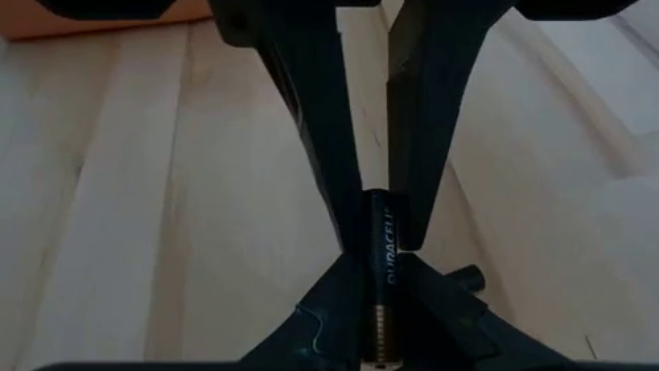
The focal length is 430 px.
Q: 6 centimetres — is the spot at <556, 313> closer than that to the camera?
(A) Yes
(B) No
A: (B) No
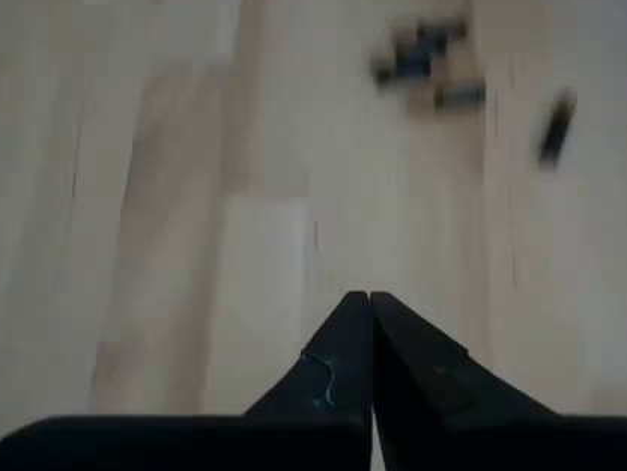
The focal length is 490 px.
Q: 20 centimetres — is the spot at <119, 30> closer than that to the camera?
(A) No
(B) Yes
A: (A) No
